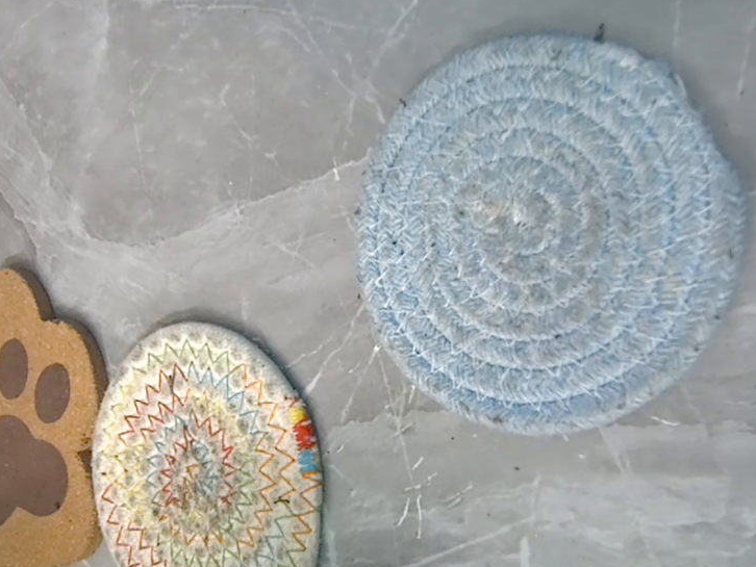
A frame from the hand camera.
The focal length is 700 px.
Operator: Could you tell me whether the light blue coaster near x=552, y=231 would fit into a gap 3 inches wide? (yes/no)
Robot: No
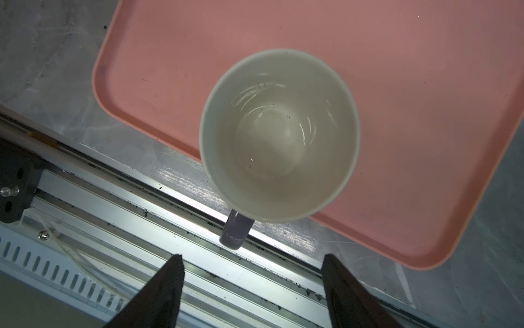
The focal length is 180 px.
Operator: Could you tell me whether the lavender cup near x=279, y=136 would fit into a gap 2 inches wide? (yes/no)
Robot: No
